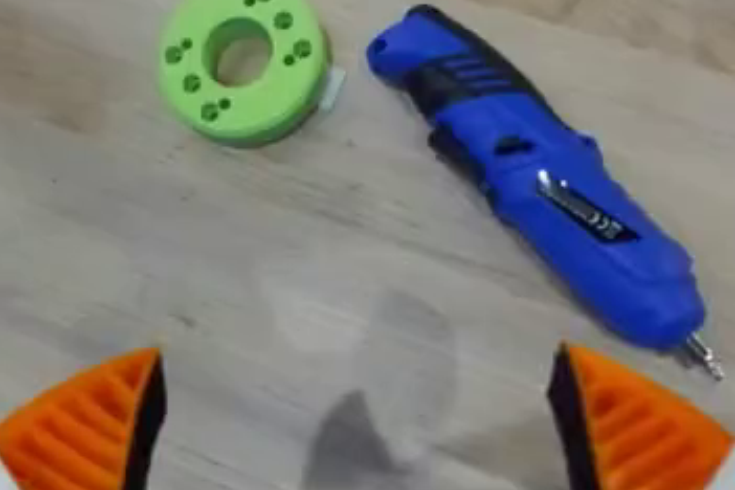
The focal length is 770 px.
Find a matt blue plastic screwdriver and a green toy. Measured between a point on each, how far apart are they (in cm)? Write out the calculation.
Matt blue plastic screwdriver: at (499, 137), depth ≈ 35.0 cm
Green toy: at (239, 7), depth ≈ 39.9 cm
Gap across the image ≈ 14.9 cm
Depth gap = 39.9 − 35.0 = 4.9 cm
Distance = √(gap across the image² + depth gap²) = √(14.9² + 4.9²) = 15.7 cm
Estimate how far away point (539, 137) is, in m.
0.345
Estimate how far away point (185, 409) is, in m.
0.401
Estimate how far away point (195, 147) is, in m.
0.416
